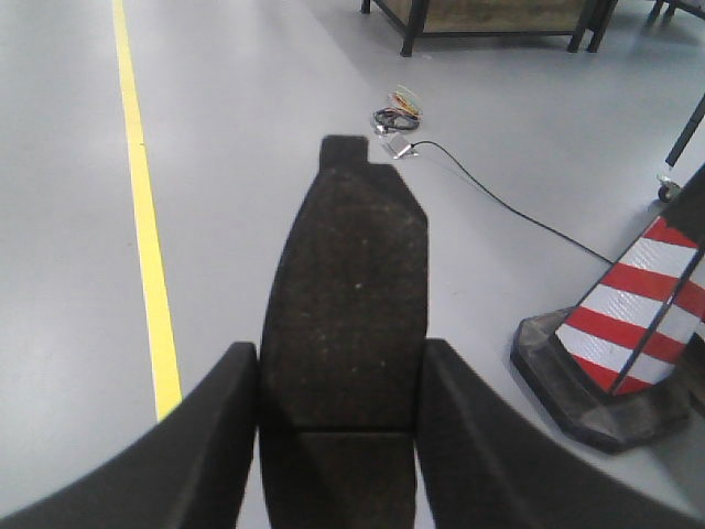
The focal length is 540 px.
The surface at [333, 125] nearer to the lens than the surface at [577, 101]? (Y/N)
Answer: Y
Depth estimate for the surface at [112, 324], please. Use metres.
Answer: 1.34 m
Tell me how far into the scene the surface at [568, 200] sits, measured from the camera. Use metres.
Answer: 2.01 m
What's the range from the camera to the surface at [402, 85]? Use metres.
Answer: 2.59 m
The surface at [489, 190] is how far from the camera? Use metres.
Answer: 2.00 m
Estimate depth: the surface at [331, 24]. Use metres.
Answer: 3.09 m
